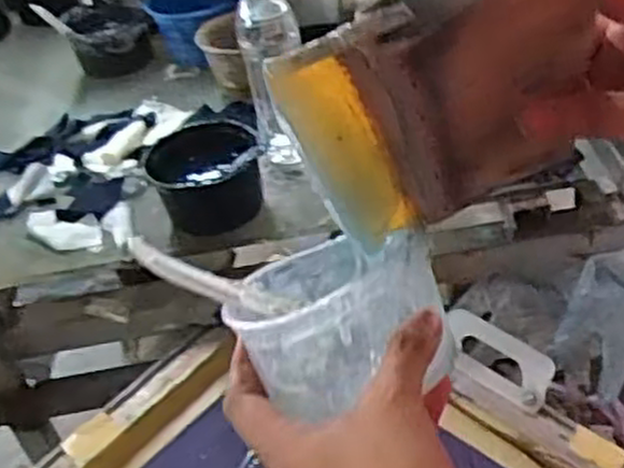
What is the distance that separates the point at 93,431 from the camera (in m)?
0.78

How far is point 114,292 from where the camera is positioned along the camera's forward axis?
0.82m

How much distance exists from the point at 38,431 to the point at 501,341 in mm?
476

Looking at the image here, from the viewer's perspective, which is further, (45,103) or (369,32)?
(45,103)

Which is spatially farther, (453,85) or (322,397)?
(322,397)

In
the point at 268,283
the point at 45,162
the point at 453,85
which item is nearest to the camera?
the point at 453,85

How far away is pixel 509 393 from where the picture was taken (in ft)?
2.40

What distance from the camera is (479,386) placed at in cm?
73.9

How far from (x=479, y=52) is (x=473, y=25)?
0.067ft

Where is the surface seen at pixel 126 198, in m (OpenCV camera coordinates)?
(-0.190, -0.036, 0.875)

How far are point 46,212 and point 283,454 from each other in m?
0.58

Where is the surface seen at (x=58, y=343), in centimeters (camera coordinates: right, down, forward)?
(-24.6, 10.8, 83.2)

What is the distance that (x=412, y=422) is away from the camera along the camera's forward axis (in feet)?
1.04

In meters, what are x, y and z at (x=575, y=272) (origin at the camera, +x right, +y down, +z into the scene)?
(0.269, 0.039, 0.816)

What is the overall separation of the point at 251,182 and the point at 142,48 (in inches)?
15.95

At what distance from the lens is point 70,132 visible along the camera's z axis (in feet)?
3.17

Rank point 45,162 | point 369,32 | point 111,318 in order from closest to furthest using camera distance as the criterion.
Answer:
1. point 369,32
2. point 111,318
3. point 45,162

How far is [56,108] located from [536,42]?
85.6 cm

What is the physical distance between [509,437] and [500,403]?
0.03 metres

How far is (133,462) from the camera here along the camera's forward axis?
774mm

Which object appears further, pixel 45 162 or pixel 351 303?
pixel 45 162

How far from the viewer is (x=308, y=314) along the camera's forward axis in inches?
14.13

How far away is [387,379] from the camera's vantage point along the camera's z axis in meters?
0.34
